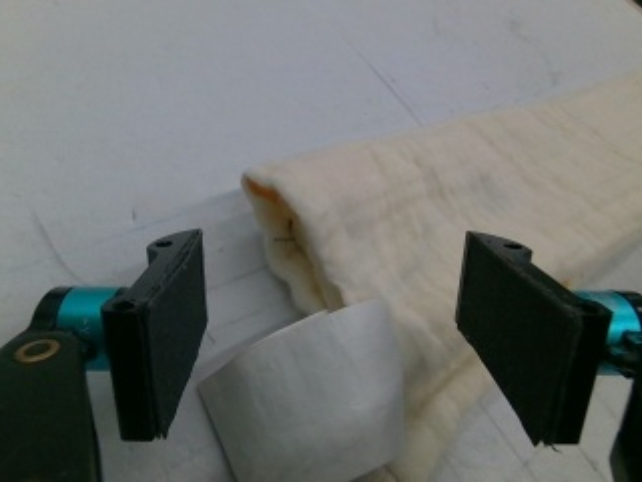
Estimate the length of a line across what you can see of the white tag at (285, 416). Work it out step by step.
Real span: about 4.3 cm
Endpoints: (221, 444), (402, 367)
Span in the image = sqrt((402 - 221)^2 + (444 - 367)^2) = 197 px
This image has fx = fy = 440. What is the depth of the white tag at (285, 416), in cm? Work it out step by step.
Depth = focal length * real span / span in the image = 440 * 4.3 / 197 = 9.6 cm
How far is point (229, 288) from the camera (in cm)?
11.9
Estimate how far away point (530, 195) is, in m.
0.15
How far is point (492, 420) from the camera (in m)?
0.12
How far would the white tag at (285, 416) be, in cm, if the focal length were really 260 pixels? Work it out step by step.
Depth = focal length * real span / span in the image = 260 * 4.3 / 197 = 5.7 cm
